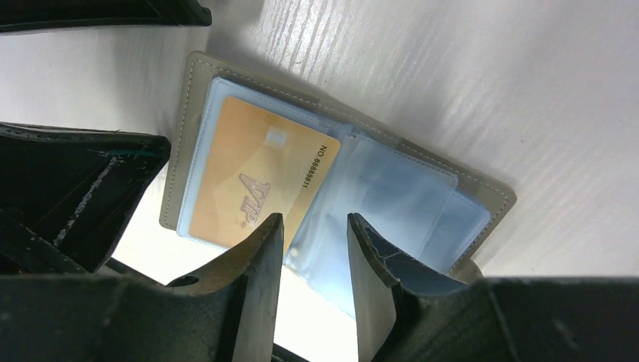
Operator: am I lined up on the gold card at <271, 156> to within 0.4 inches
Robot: No
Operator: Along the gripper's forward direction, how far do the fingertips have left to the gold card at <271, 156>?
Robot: 0.9 inches
